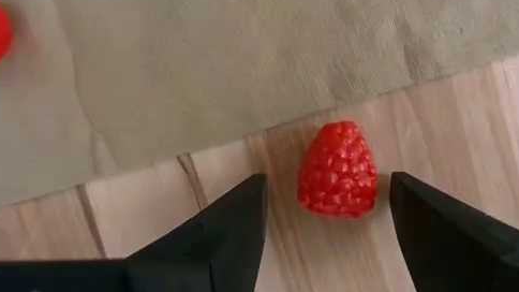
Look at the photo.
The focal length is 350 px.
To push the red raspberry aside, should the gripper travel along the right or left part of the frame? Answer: right
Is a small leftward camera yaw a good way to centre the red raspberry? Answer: no
